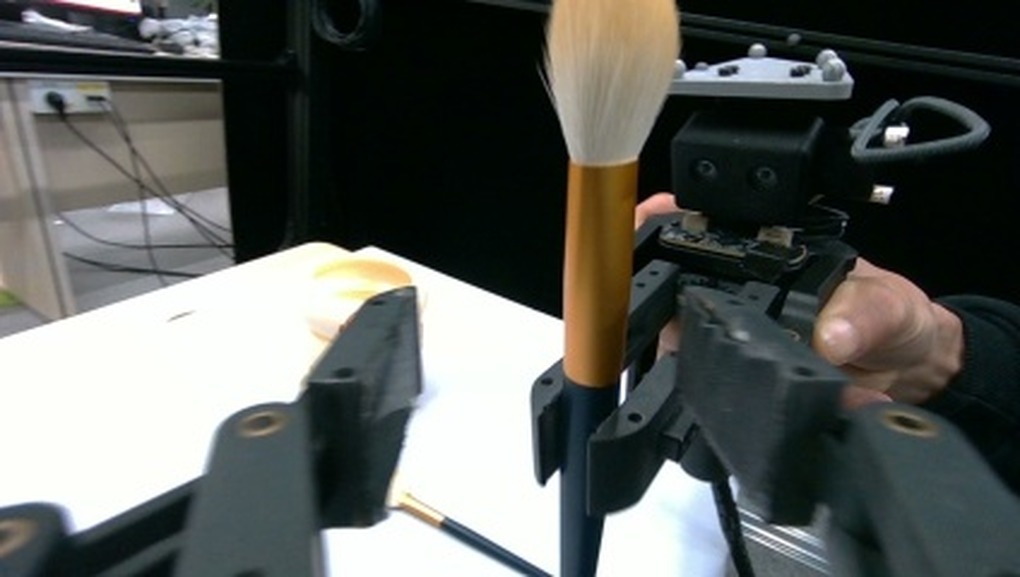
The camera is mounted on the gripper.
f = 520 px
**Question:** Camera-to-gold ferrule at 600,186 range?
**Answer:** around 10.3 centimetres

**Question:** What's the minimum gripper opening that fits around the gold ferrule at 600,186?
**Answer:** around 1.4 centimetres

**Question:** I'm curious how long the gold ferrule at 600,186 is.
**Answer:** around 4.7 centimetres

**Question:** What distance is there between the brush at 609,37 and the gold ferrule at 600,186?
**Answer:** around 3.1 centimetres

